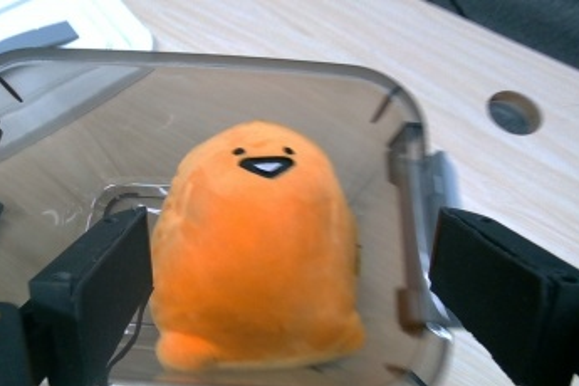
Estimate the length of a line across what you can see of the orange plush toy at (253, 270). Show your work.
True size ≈ 12.3 cm
Edges: (243, 124), (260, 368)
Apparent size = sqrt((260 - 243)^2 + (368 - 124)^2) = 245 px
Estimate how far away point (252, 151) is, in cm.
18.6
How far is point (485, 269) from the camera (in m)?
0.078
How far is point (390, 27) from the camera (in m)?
0.377
